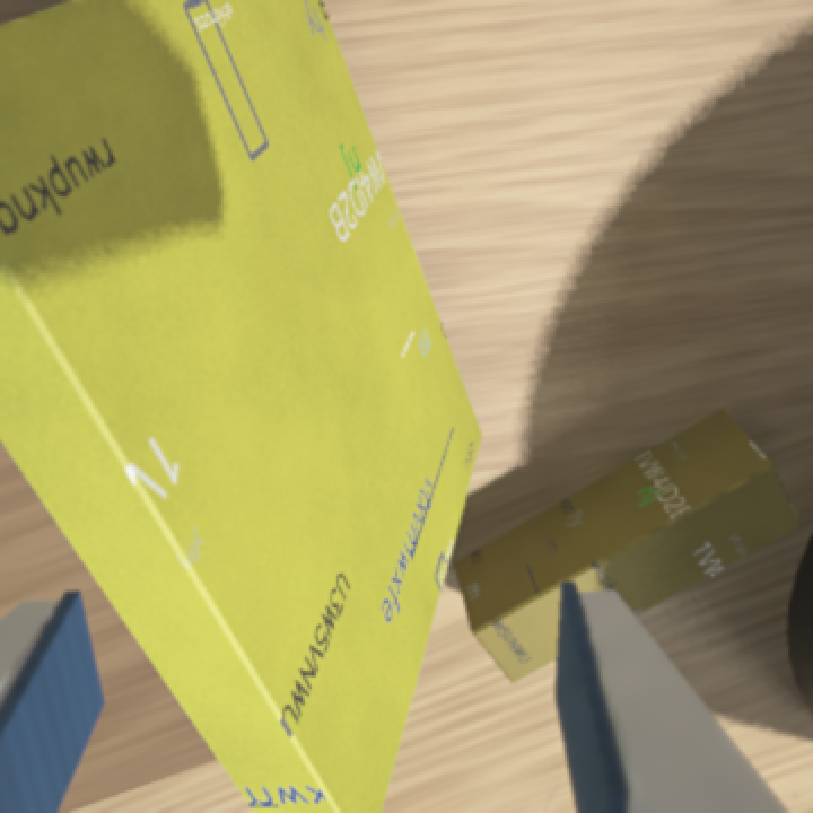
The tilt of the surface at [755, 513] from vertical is 90°.
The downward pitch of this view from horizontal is 62°.
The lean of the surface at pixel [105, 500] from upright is 70°.
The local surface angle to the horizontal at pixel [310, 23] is 70°.
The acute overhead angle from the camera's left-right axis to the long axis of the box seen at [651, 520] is 32°.
